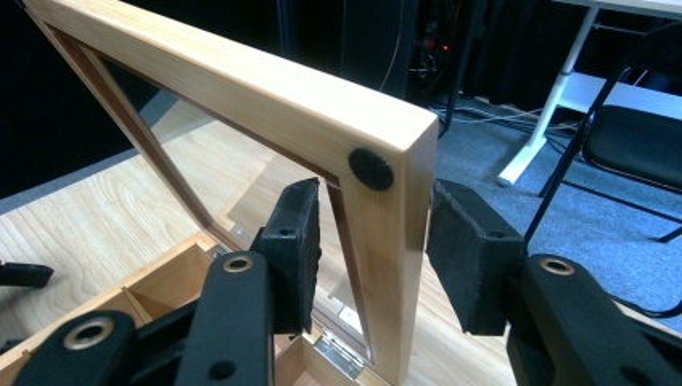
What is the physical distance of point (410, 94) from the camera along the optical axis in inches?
68.17

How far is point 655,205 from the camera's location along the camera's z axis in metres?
1.364

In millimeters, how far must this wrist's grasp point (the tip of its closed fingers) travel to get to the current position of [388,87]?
1464

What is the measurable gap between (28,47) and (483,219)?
1103 millimetres

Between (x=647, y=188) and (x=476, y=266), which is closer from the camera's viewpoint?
(x=476, y=266)

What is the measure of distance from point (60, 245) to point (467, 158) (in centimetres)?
150.0

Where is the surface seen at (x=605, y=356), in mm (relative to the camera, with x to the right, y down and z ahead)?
(37, 23, 49)

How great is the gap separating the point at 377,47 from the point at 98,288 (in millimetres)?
1242

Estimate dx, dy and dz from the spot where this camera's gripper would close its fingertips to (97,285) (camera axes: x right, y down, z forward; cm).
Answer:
(-27.1, 9.4, 26.2)

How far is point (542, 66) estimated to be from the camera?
5.584ft

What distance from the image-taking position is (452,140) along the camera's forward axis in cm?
169.8

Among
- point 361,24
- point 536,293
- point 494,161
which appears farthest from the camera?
point 494,161

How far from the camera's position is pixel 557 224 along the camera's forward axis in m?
1.279

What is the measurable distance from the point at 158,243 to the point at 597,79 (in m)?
1.633

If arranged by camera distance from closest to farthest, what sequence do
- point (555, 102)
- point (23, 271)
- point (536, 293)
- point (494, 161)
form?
point (536, 293) < point (23, 271) < point (555, 102) < point (494, 161)

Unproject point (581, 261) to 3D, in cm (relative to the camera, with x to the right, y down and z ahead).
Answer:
(80.6, 23.0, 116.0)

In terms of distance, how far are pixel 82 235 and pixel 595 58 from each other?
72.67 inches

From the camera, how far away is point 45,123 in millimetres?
885

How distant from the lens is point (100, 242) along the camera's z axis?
0.420m

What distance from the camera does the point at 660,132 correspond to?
3.159ft

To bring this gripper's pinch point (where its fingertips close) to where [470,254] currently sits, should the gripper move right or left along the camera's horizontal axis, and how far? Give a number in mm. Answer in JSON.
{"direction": "right", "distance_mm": 20}

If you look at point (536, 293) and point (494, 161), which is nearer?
point (536, 293)

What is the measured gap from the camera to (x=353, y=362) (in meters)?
0.249

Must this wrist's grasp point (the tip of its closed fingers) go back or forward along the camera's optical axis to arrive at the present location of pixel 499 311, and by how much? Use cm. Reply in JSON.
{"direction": "back", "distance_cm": 3.5}

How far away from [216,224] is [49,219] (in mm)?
286

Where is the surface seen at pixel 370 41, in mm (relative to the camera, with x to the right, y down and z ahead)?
(113, -565, 1299)

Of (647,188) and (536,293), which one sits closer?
(536,293)
